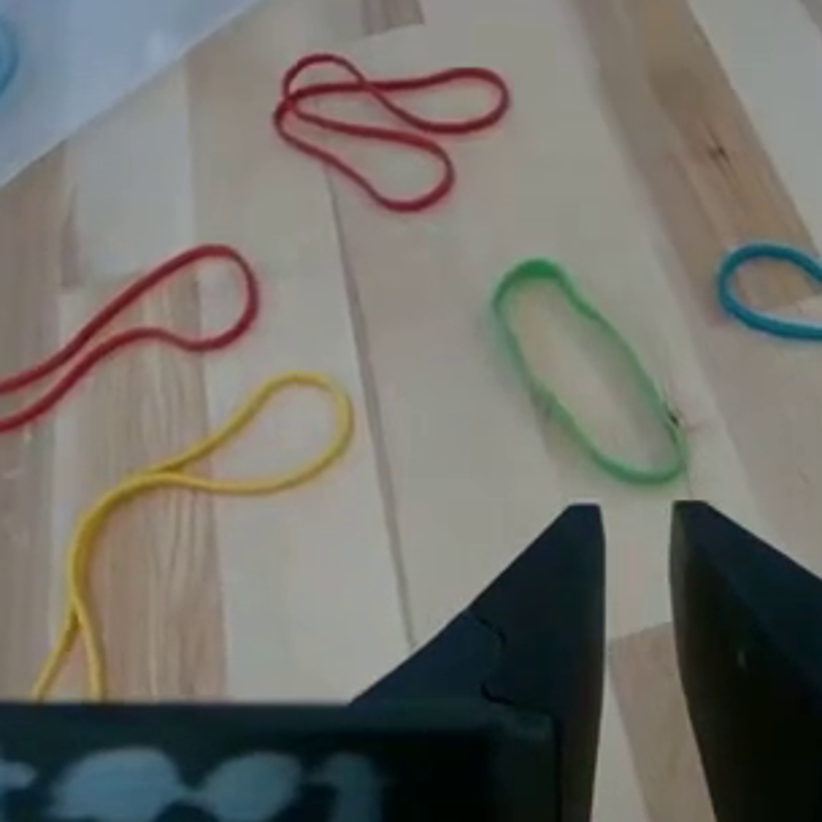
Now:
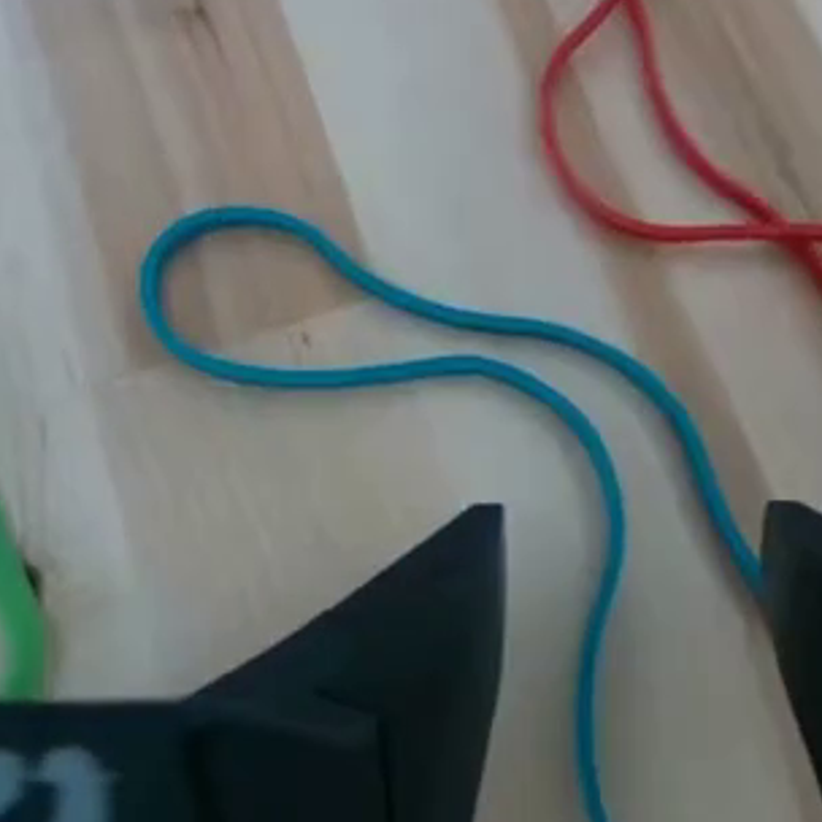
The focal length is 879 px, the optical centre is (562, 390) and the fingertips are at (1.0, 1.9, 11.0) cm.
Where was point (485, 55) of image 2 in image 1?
out of view
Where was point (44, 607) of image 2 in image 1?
[682, 432]
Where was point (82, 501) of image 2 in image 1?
[692, 387]
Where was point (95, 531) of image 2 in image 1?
[701, 400]
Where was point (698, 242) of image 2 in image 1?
out of view
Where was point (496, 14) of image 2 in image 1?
out of view
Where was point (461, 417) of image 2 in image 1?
out of view
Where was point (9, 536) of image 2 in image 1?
[660, 401]
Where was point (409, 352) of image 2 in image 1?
out of view
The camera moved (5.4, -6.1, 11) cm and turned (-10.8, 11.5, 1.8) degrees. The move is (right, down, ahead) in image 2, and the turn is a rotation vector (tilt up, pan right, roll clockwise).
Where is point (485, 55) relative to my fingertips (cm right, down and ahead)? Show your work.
Match in image 1: out of view, so can't triangulate
Depth by eye ≈ 14.8 cm
Right of the camera = (x − centre x) × depth ÷ focal length = (485 − 562) × 14.8 ÷ 879 = -1.3 cm
Down from the camera = (y − centre y) × depth ÷ focal length = (55 − 390) × 14.8 ÷ 879 = -5.6 cm
From the fingertips = (right, down, depth) − fingertips = (-1.3, -5.6, 14.8) − (1.0, 1.9, 11.0) = (-2.3, -7.5, 3.8) cm
Would closing now pinch that exact spot? no
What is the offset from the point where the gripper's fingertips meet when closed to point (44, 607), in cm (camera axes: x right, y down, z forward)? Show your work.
Match in image 1: (682, 432)
Lens distortion: small
With the camera's turn undone = (682, 432) rotated by (10.8, -11.5, -1.8) degrees = (503, 264)
Disparity in x = 503 − 44 = 459 px
Pixels from centre = 503 − 562 = -59 px
Depth = (focal length × move right − pixels from centre × move ahead) ÷ disparity = (879 × 5.4 − (-59) × 11) ÷ 459 = (4746.6 − (-649)) ÷ 459 = 5395.6 ÷ 459 = 11.8 cm
Right of the camera = (x − centre x) × depth ÷ focal length = (44 − 562) × 11.8 ÷ 879 = -7.0 cm
Down from the camera = (y − centre y) × depth ÷ focal length = (607 − 390) × 11.8 ÷ 879 = 2.9 cm
From the fingertips = (right, down, depth) − fingertips = (-7.0, 2.9, 11.8) − (1.0, 1.9, 11.0) = (-8.0, 1.0, 0.8) cm
Would closing now pinch that exact spot? no
